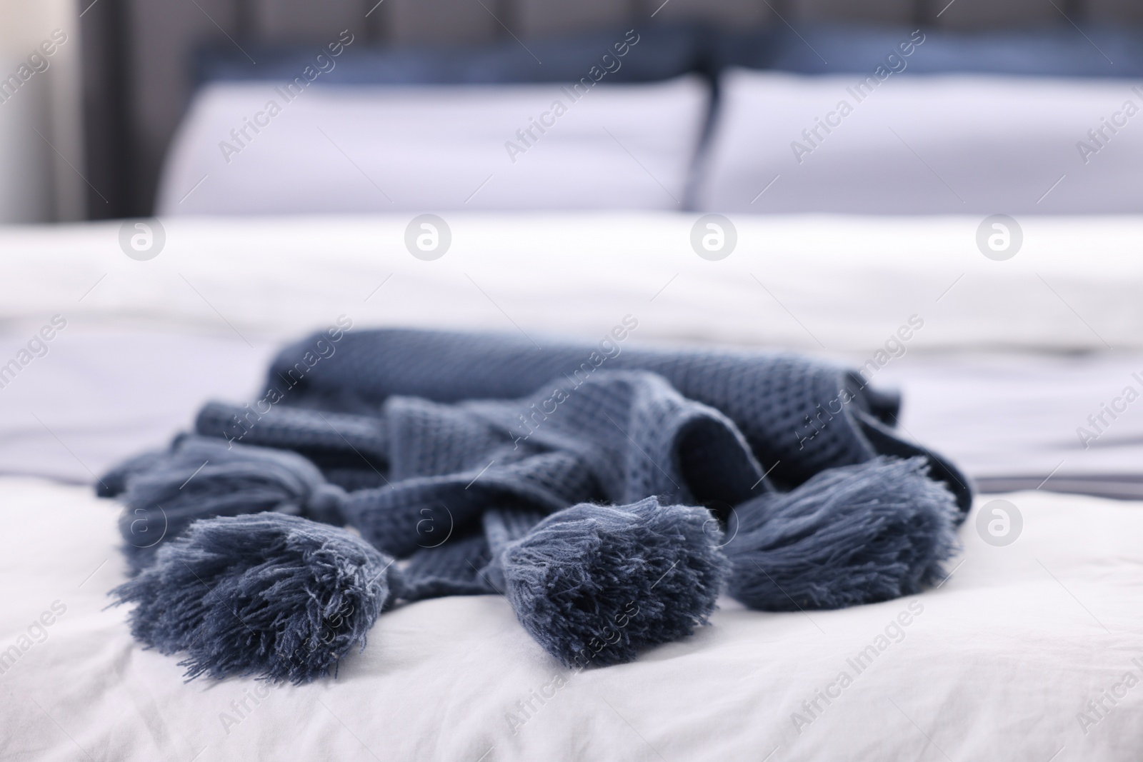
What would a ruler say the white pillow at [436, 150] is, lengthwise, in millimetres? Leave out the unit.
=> 697
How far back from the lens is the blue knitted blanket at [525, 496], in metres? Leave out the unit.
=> 0.828
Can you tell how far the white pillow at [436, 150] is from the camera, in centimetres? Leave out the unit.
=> 170.1
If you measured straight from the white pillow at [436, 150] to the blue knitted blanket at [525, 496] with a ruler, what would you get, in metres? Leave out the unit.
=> 0.962
